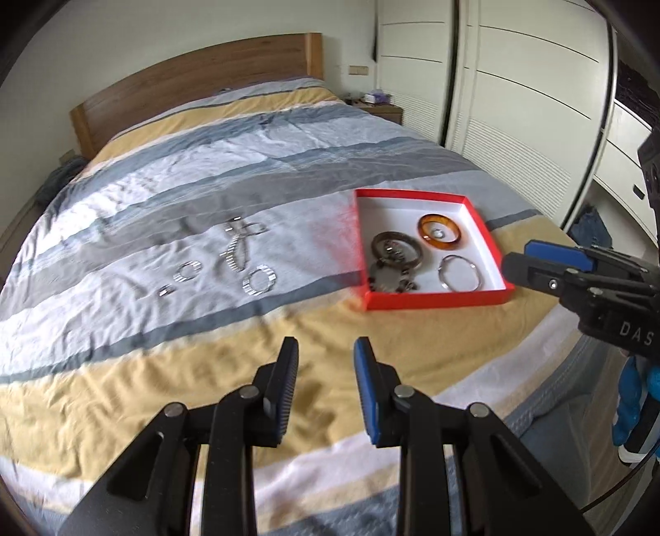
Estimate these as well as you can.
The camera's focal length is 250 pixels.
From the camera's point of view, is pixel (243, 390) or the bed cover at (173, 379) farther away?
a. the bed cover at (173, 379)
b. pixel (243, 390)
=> a
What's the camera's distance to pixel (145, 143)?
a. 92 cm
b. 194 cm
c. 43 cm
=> a
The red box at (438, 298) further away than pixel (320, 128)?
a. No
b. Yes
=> a
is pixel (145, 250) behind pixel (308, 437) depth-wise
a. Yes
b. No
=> a
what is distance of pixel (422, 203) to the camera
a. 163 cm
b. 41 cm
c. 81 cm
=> b
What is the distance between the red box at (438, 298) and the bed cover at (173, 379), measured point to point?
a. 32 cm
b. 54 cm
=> a
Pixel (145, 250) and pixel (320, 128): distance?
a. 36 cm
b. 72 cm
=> b
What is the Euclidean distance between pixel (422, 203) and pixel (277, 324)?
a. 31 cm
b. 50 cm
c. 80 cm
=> a
